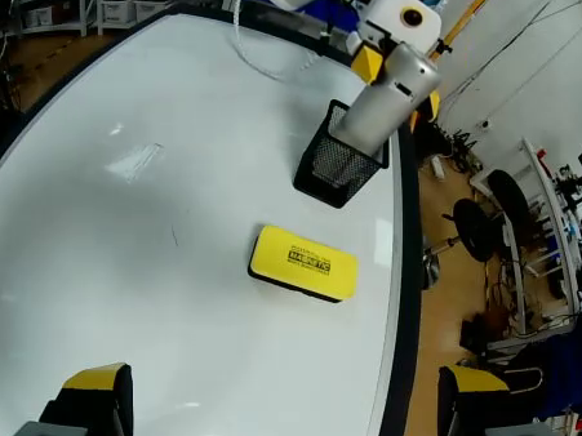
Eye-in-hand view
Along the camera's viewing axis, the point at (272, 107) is 40.4 cm out.
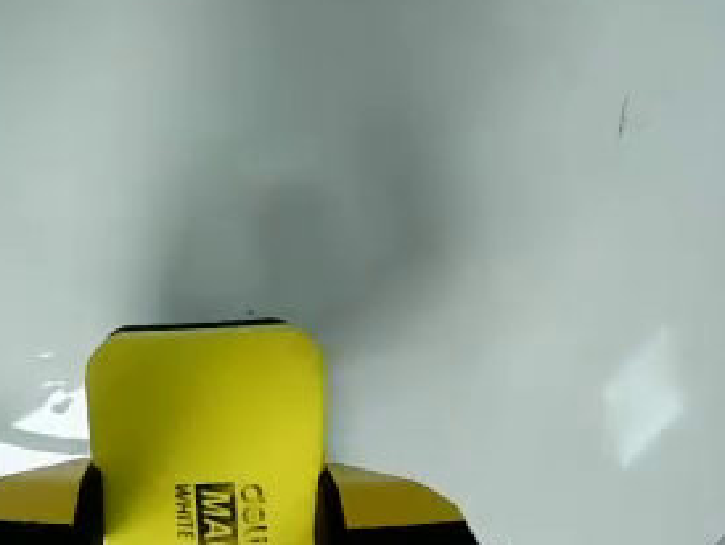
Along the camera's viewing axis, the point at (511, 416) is 20.2 cm out.
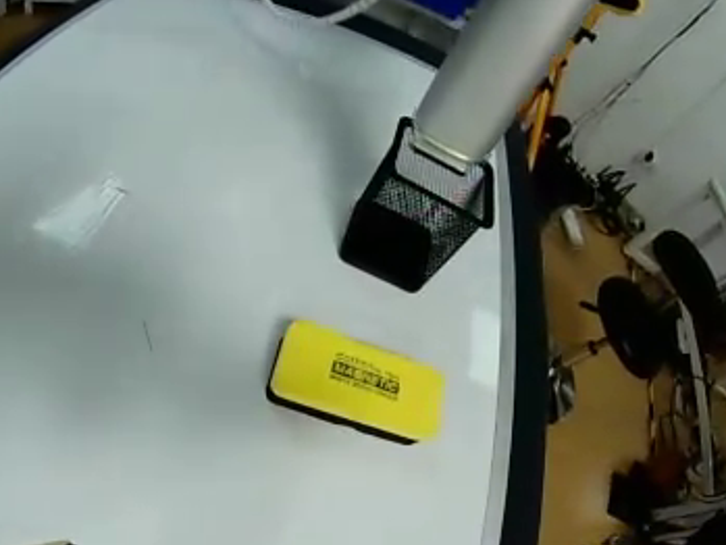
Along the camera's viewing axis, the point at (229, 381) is 25.6 cm out.
